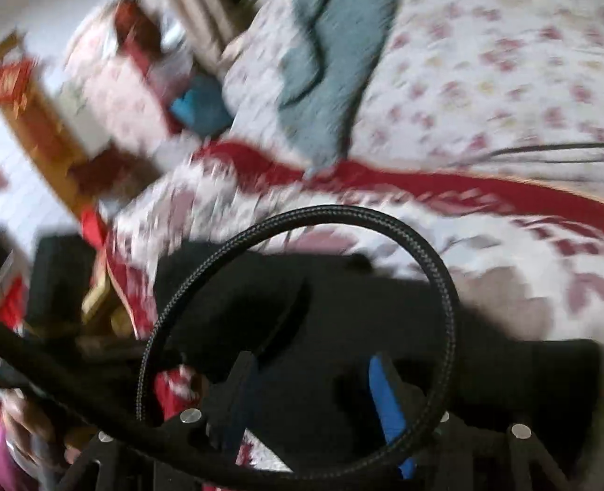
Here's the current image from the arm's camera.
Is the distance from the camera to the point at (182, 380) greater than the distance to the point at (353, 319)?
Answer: Yes
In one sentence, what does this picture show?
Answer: It shows a close view from a gripper-mounted camera of black fabric on a bed with flowery bedding, partly framed by a looping cord.
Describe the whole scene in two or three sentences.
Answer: A gripper with black and blue parts is held over dark fabric lying on a bed, with a black cable looping across the view. The bedding is white with a floral pattern and red areas, and a grey-blue fuzzy piece of fabric lies further back. Blurry household items, including something bright blue, are in the background at the upper left.
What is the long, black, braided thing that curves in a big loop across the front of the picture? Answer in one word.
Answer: Cable
